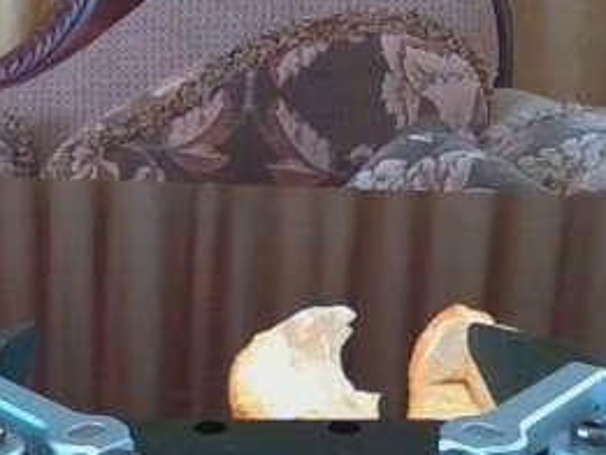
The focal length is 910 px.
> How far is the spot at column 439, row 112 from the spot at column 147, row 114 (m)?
roughly 0.44 metres
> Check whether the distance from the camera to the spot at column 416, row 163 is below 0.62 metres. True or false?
false
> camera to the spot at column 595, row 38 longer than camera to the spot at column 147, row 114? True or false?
true
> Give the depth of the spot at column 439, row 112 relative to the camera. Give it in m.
Somewhere near 1.38 metres.
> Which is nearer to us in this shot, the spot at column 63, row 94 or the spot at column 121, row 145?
Closer: the spot at column 121, row 145
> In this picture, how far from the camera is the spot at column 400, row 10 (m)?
The depth is 1.40 metres.
